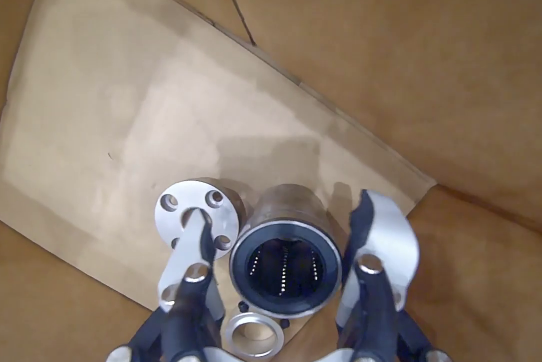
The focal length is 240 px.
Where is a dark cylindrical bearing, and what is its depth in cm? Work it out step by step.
Location: (286, 270)
Edges: (230, 270), (330, 237)
Apparent size = √((330 - 230)² + (270 - 237)²) = 105 px
Physical size ≈ 4.5 cm
Distance from the camera = focal length · physical size / apparent size = 240 · 4.5 / 105 = 10.3 cm
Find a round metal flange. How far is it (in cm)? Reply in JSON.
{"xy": [177, 202], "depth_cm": 15.0}
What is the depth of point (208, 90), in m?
0.145
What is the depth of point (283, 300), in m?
0.105
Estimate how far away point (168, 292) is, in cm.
8.4
